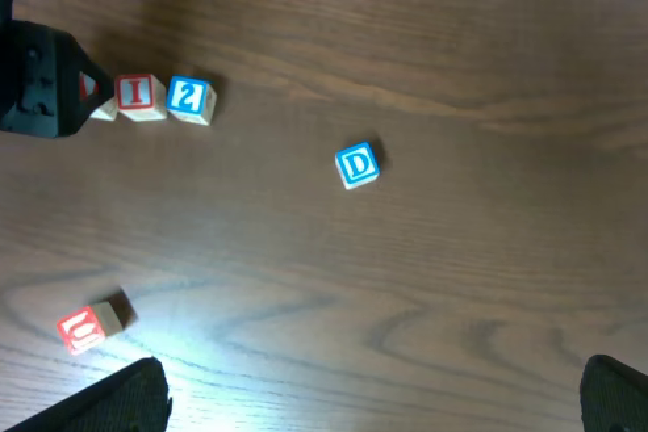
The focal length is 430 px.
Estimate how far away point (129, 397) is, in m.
0.083
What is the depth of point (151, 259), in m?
0.375
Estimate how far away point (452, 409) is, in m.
0.392
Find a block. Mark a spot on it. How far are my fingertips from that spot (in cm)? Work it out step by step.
Where the fingertips would meet: at (367, 391), depth ~ 9.5 cm
Block: at (192, 97), depth ~ 35.2 cm
Forward = object depth - fingertip depth = 35.2 - 9.5 = 25.7 cm
Right of the fingertips ~ -14.5 cm
Down from the fingertips ~ -14.8 cm
Total distance = sqrt(forward**2 + right**2 + down**2) = sqrt(25.7**2 + (-14.5)**2 + (-14.8)**2) = 33.0 cm
